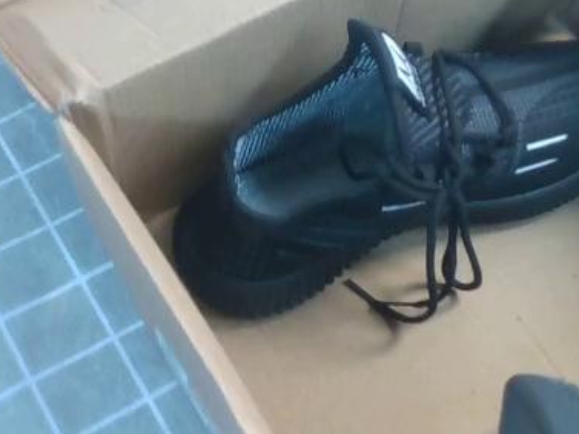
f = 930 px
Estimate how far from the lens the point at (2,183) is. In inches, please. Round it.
Approx. 21 inches
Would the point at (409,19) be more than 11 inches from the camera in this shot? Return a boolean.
True
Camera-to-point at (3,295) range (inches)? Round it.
Approx. 20 inches
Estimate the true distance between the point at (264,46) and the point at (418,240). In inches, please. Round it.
Approx. 6 inches
